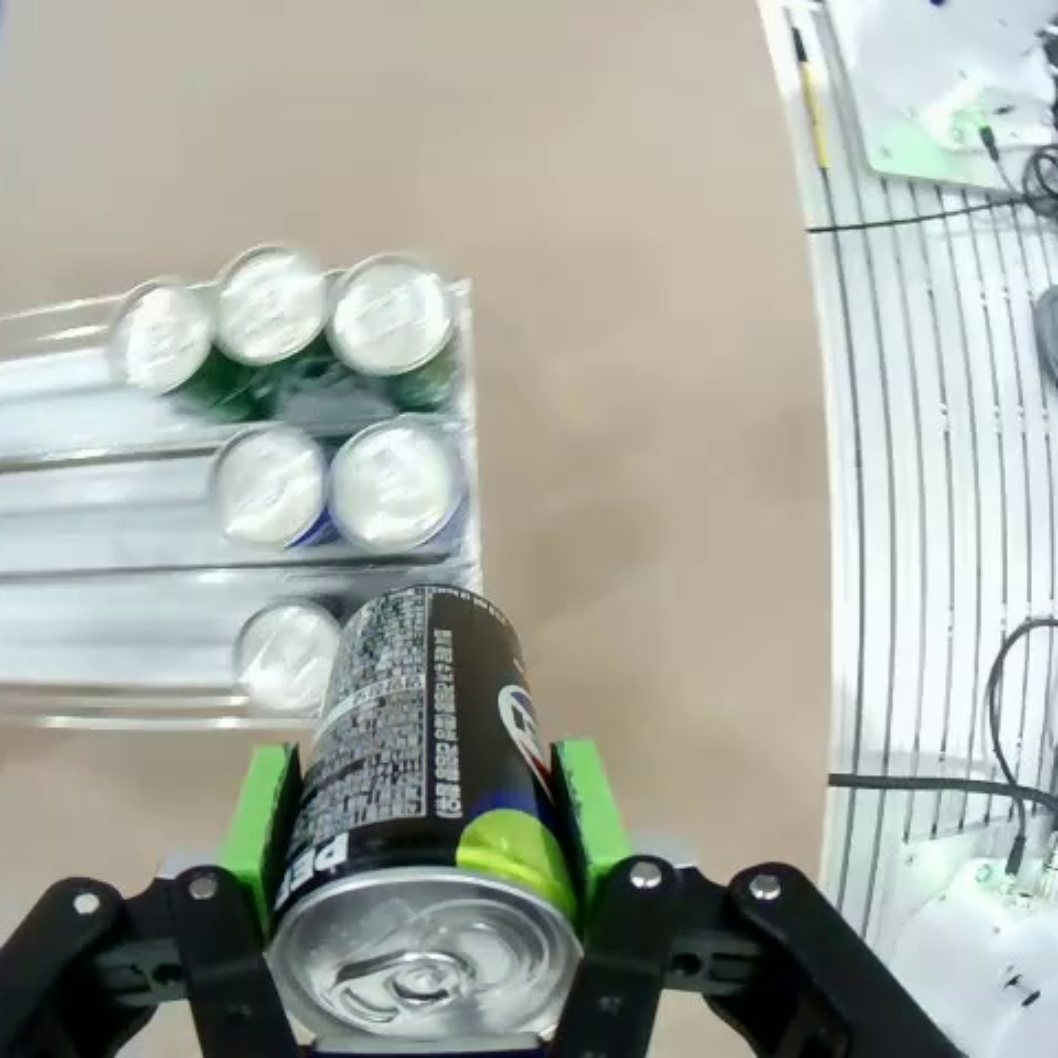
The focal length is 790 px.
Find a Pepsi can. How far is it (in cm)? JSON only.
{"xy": [422, 706], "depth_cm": 14.2}
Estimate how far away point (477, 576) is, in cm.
45.6
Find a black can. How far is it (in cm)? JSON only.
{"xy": [289, 653], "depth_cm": 34.1}
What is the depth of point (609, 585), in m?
0.453
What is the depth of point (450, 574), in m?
0.454
